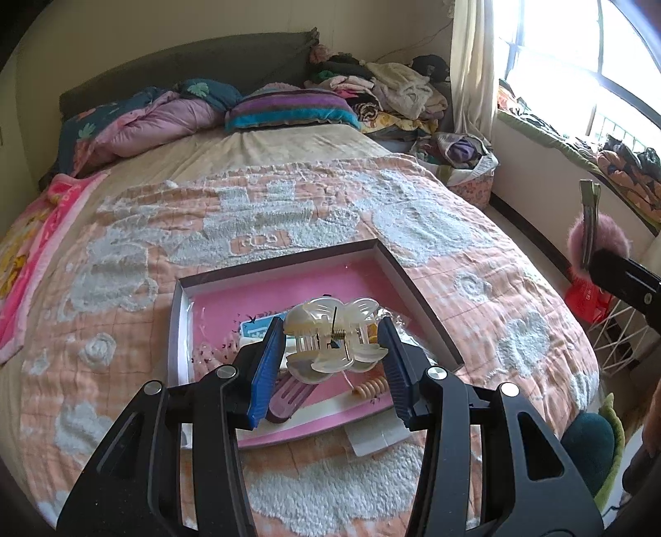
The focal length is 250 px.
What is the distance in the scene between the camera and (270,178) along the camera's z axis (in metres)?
0.603

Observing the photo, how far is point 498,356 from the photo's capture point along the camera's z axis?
0.275 metres

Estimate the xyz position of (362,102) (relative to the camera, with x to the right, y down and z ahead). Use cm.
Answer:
(19.8, -98.8, 133.2)

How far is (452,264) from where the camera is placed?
39.9cm

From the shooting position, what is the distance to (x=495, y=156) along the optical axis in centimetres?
138.2

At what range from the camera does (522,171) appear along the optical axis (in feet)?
4.040

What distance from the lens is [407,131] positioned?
4.918ft

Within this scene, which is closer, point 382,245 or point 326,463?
point 326,463

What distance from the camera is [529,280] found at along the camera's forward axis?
0.376 metres

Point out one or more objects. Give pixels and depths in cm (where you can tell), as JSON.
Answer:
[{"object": "orange spiral hair tie", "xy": [370, 388]}, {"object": "folded duvet", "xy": [157, 120], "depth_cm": 82.5}, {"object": "purple clip", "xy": [289, 399], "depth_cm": 21.9}, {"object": "pink-lined box", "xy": [364, 264], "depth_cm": 38.2}, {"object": "white wire rack", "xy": [620, 331]}]

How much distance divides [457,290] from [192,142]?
1.125m

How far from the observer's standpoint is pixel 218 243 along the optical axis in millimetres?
412

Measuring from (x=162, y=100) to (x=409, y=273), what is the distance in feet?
4.288

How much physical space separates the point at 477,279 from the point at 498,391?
36.7 centimetres

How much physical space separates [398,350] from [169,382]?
0.236m

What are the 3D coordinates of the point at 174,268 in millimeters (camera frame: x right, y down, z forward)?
(-254, 8, 362)

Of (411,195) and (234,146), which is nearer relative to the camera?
(411,195)
